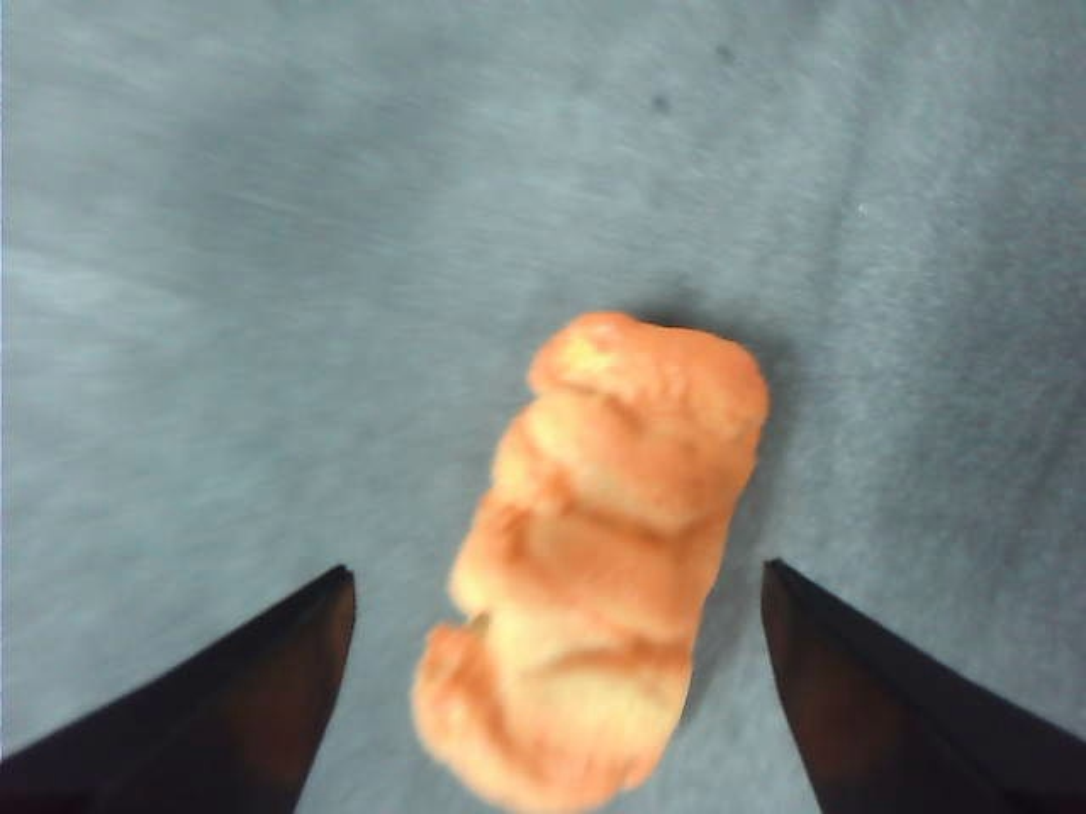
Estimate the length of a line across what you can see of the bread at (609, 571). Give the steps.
Physical size ≈ 5.5 cm
Endpoints: (472, 523), (704, 605)
Size in the image = sqrt((704 - 472)^2 + (605 - 523)^2) = 246 px
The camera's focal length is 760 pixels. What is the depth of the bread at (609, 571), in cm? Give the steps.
Depth = focal length * physical size / size in the image = 760 * 5.5 / 246 = 17.0 cm
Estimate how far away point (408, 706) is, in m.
0.20
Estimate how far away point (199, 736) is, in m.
0.08
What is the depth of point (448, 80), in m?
0.24
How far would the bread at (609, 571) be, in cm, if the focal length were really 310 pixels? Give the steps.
Depth = focal length * physical size / size in the image = 310 * 5.5 / 246 = 6.9 cm
